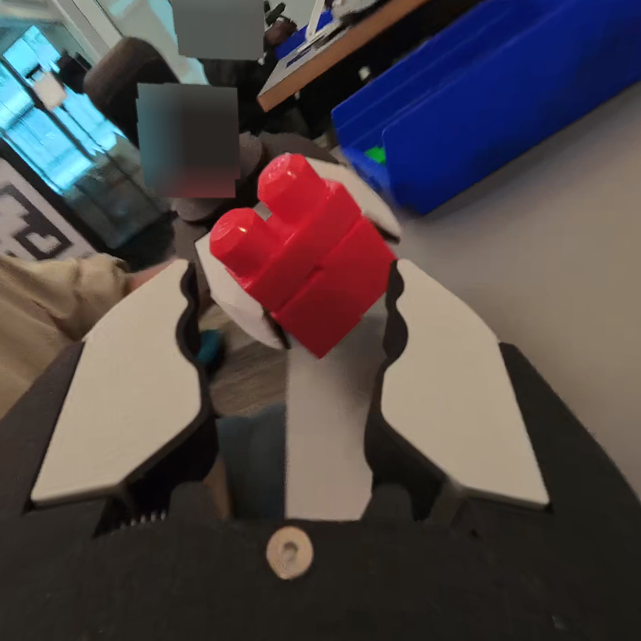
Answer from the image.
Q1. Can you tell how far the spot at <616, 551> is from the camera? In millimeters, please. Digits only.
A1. 59

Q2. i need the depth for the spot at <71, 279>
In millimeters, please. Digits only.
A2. 414

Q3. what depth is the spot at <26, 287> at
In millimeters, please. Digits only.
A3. 385

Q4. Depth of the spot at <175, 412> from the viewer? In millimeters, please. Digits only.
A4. 72

